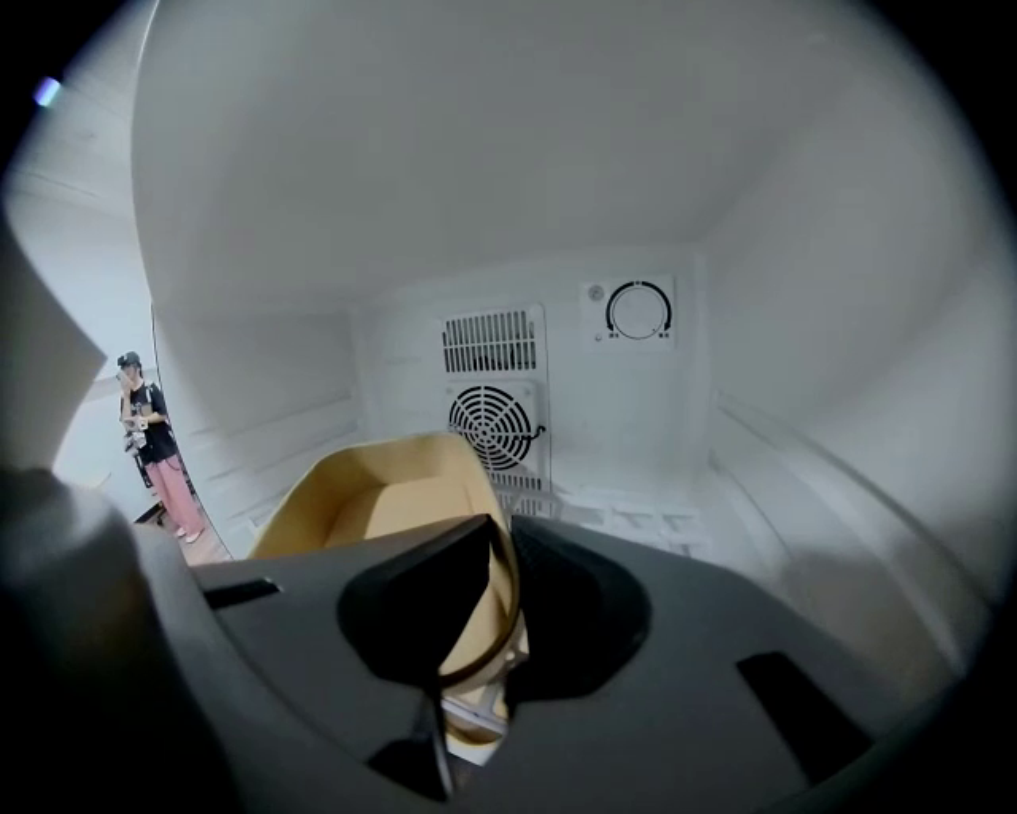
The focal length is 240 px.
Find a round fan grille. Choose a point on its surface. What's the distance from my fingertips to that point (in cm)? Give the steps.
Where the fingertips would meet: at (490, 512), depth ≈ 10.7 cm
Round fan grille: at (494, 422), depth ≈ 21.0 cm
Ahead = object depth - fingertip depth = 21.0 - 10.7 = 10.3 cm
Right of the fingertips ≈ -0.2 cm
Down from the fingertips ≈ -3.3 cm
Distance = sqrt(ahead^2 + right^2 + down^2) = sqrt(10.3^2 + (-0.2)^2 + (-3.3)^2) = 10.8 cm
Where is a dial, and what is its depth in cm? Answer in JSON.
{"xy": [639, 310], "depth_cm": 15.1}
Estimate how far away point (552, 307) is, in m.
0.175
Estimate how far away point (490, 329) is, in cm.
19.9
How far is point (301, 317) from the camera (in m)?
0.190
